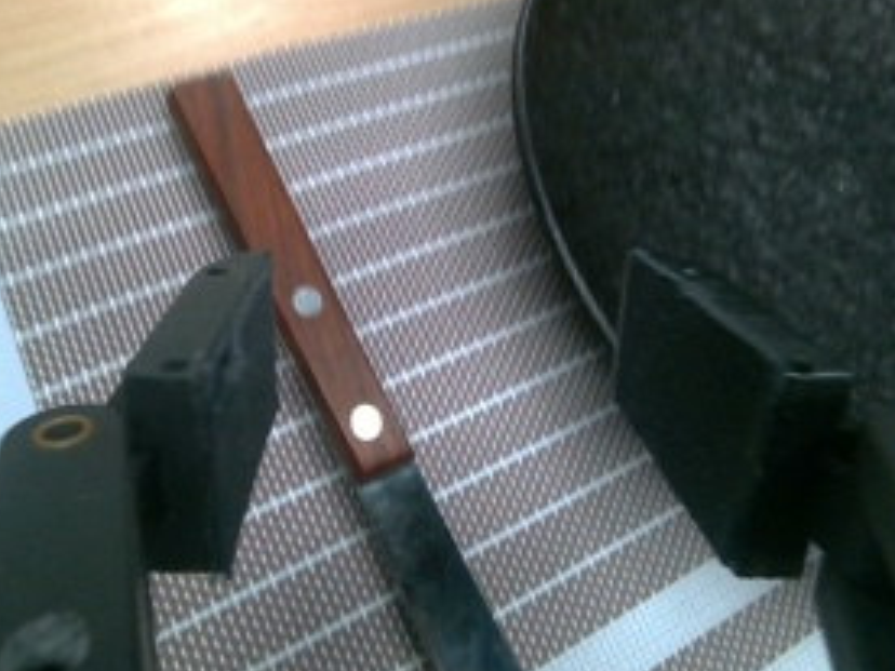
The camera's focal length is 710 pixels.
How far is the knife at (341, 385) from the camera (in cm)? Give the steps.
Physical size ≈ 1.2 cm
Opposite edges: (314, 399), (370, 372)
Size in pixels = √((370 − 314)² + (399 − 372)²) = 62 px
Depth = focal length × physical size ÷ size in pixels = 710 × 1.2 ÷ 62 = 13.7 cm
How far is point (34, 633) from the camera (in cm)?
4.7
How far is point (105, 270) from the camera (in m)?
0.15
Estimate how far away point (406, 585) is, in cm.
13.4
